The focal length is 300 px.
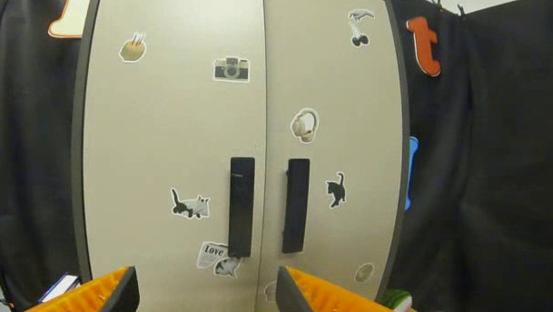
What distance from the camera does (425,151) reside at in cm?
100.7

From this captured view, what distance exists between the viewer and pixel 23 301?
0.51m

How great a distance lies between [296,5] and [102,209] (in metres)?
0.45

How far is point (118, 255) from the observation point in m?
0.34

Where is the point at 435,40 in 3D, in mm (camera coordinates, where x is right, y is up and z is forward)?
(690, 511, 986)

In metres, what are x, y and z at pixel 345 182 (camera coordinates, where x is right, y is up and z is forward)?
(0.109, -0.046, 0.444)

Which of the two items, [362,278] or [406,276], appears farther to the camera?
[406,276]

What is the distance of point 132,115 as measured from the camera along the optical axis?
339mm

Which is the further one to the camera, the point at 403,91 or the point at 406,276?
the point at 406,276

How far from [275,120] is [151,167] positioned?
18.5 centimetres

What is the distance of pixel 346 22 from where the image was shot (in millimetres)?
430

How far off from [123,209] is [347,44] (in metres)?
0.44

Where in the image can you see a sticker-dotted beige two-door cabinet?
[241, 158]

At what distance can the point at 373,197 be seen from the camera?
46.5 cm

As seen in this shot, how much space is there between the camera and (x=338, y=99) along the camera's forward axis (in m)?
0.43

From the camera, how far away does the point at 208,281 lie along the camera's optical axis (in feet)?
1.27

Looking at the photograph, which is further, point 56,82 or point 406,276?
point 406,276

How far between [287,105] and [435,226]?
3.436 ft
